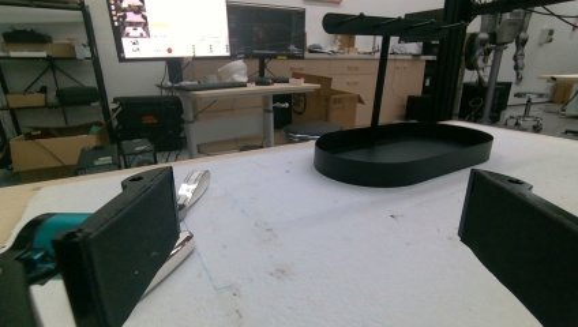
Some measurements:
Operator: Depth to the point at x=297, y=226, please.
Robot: 10.3 inches
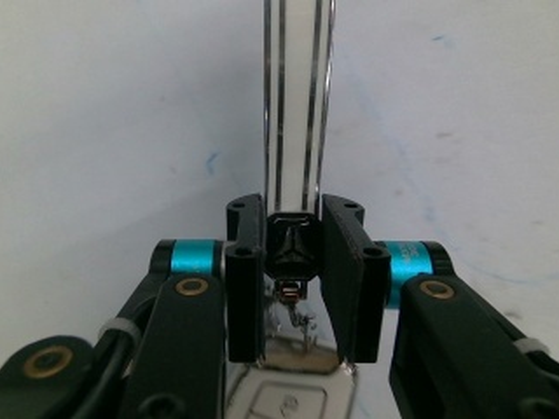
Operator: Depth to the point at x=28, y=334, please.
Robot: 5.0 inches
